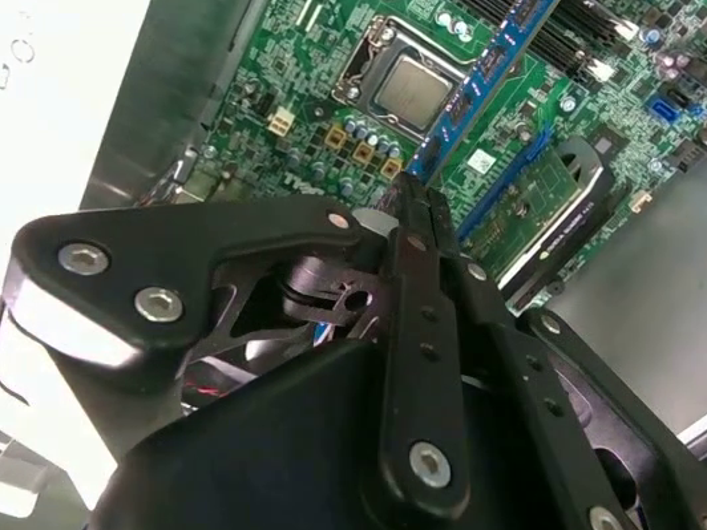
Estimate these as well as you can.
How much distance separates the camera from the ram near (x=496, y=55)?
Estimated at 17.3 centimeters.
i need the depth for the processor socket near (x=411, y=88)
Estimated at 27.6 centimeters.
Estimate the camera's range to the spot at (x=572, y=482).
Looks like 7.3 centimeters.
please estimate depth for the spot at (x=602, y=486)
The depth is 7.5 centimeters.
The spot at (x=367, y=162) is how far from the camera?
I'd estimate 30.9 centimeters.
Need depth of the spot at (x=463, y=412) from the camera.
Close to 7.8 centimeters.
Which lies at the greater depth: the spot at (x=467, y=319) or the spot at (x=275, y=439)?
The spot at (x=467, y=319) is further away.
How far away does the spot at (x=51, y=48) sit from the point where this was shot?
The camera is 14.5 centimeters from the spot at (x=51, y=48).
